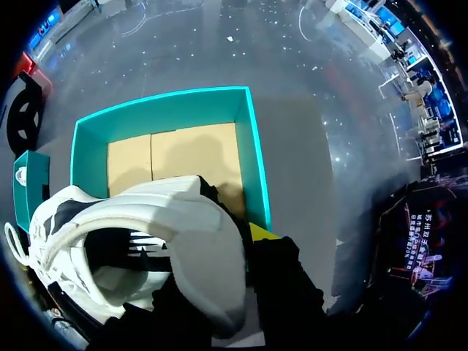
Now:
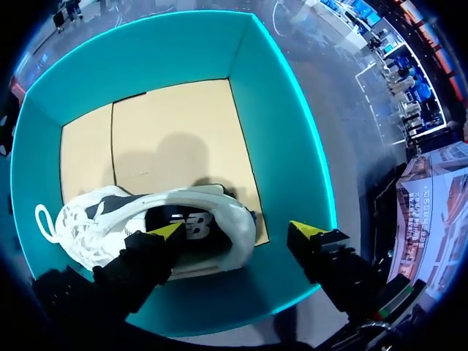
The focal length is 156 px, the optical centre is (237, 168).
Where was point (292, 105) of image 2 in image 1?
[257, 167]
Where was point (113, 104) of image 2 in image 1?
[151, 135]
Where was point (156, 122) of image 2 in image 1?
[183, 153]
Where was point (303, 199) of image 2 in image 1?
[260, 217]
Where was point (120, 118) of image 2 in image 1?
[157, 147]
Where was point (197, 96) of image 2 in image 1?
[212, 136]
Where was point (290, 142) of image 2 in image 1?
[256, 185]
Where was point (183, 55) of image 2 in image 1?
[200, 111]
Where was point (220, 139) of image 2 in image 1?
[225, 168]
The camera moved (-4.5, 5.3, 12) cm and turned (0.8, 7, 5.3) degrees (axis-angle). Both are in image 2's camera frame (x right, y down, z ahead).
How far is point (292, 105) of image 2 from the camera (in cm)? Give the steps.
Match in image 1: (257, 167)
Lens distortion: too large to triangulate
Estimated depth: about 11.7 cm
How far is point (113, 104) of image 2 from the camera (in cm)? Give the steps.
Match in image 1: (151, 135)
Lens distortion: too large to triangulate
Estimated depth: about 18.6 cm
